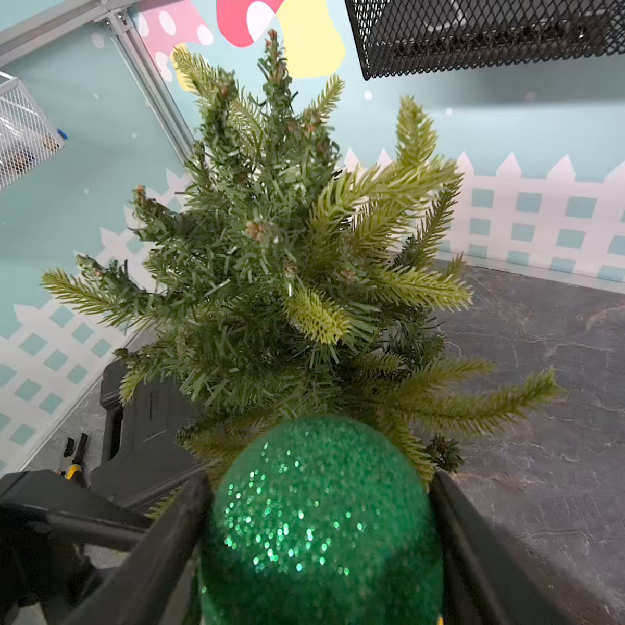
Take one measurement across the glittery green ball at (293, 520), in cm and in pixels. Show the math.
True size ≈ 4.9 cm
Edge pixels: (209, 520), (434, 520)
Apparent size = 434 - 209 = 225 px
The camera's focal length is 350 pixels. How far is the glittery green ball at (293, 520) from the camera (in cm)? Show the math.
Depth = focal length * true size / apparent size = 350 * 4.9 / 225 = 7.6 cm
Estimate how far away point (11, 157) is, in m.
0.422
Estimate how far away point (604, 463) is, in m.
0.363
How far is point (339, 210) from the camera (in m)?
0.142
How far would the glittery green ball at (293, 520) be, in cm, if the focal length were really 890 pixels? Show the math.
Depth = focal length * true size / apparent size = 890 * 4.9 / 225 = 19.4 cm
